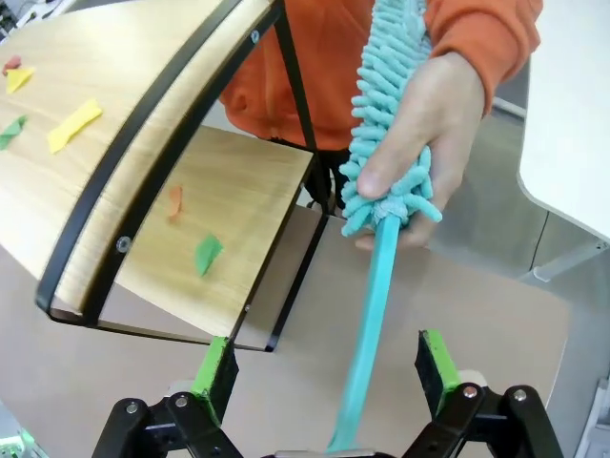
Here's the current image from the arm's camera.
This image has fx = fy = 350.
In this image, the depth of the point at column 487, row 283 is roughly 42 cm.
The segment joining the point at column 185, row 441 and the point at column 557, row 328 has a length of 50 cm.
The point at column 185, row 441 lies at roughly 8 cm from the camera.
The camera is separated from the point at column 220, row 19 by 14 cm.
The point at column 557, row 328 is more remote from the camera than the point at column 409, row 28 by 14 cm.
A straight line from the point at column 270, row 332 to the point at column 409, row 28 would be 39 cm long.
